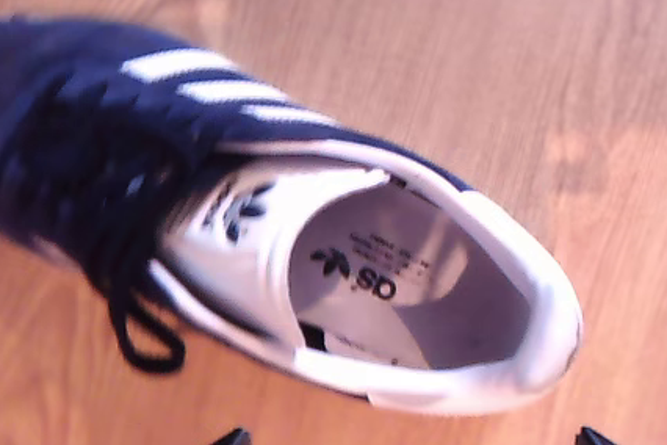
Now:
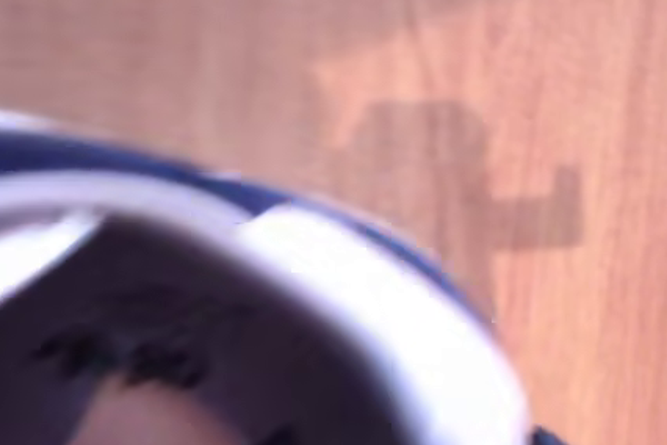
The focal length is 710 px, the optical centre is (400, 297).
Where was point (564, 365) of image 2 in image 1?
[614, 361]
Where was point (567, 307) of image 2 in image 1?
[624, 323]
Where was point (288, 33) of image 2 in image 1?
[484, 117]
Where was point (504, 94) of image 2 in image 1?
[611, 179]
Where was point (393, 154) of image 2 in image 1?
[531, 201]
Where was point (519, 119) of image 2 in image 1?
[617, 196]
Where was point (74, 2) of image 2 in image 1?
[365, 76]
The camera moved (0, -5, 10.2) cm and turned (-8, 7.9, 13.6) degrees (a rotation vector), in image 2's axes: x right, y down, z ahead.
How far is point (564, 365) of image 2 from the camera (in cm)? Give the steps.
Same point in image 1: (614, 361)
Lens distortion: small
Corrected for the turn = (614, 361) rotated by (8, -7.9, -13.6) degrees = (509, 223)
Parallax in y = 223 - 365 = -142 px
Pixels from centre = 223 - 297 = -74 px
Depth = (focal length × move down - pixels from centre × move ahead) / parallax = (710 × (-5) - (-74) × 10.2) / (-142) = (-3550 - (-754.8)) / (-142) = -2795.2 / (-142) = 19.7 cm
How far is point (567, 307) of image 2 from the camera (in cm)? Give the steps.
Same point in image 1: (624, 323)
Lens distortion: small
Corrected for the turn = (624, 323) rotated by (8, -7.9, -13.6) degrees = (511, 184)
Parallax in y = 184 - 307 = -123 px
Pixels from centre = 184 - 297 = -113 px
Depth = (focal length × move down - pixels from centre × move ahead) / parallax = (710 × (-5) - (-113) × 10.2) / (-123) = (-3550 - (-1152.6)) / (-123) = -2397.4 / (-123) = 19.5 cm
